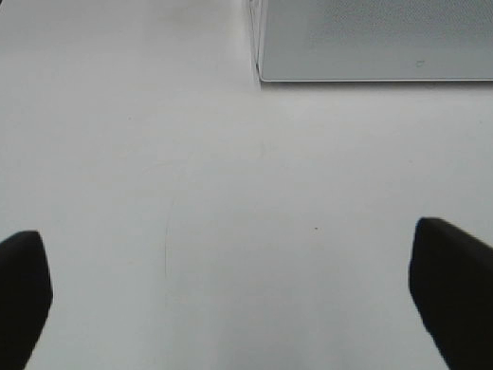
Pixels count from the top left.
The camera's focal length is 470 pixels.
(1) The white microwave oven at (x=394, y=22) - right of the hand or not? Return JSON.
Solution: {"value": true}
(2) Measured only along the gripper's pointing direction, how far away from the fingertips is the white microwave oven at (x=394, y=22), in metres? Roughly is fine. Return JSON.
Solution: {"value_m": 0.40}
